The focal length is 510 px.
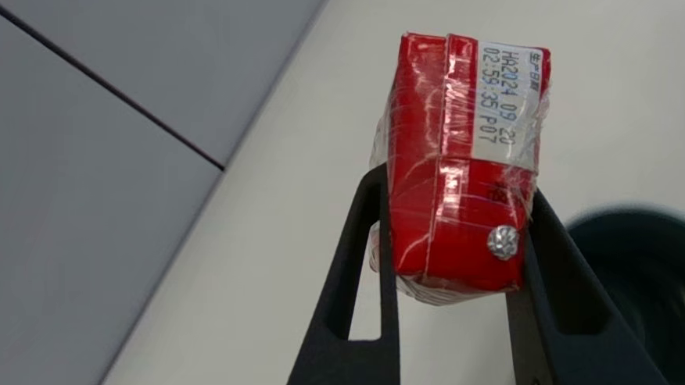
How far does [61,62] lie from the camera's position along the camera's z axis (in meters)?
0.245

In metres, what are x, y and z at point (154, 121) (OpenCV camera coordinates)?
(-0.103, -0.040, 0.299)

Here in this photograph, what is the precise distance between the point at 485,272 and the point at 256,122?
30.0 centimetres

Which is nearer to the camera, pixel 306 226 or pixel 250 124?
pixel 306 226

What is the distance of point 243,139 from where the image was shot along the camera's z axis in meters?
0.367

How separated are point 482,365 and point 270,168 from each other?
0.612 feet

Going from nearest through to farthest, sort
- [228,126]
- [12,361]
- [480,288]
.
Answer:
[480,288], [12,361], [228,126]

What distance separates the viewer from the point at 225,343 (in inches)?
12.48

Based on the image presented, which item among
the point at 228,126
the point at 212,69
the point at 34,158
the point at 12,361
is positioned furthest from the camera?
the point at 228,126

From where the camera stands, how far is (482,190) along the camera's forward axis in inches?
3.54

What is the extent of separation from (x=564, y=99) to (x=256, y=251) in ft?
0.709

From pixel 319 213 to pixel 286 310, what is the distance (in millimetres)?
63

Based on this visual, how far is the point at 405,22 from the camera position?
35.5 centimetres

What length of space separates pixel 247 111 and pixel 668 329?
11.19 inches

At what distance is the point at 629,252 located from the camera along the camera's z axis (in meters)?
0.193

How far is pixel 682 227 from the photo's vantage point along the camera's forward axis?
15.9 centimetres

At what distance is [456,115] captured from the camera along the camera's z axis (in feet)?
0.307

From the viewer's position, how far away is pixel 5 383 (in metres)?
0.277

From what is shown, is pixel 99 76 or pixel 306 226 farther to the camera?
pixel 306 226

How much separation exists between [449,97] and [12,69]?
0.209 m

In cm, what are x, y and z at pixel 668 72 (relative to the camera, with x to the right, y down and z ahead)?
(19.5, -7.3, 27.9)

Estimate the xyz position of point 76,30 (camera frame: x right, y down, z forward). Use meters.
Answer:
(-0.118, -0.073, 0.245)

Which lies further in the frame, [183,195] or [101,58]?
[183,195]
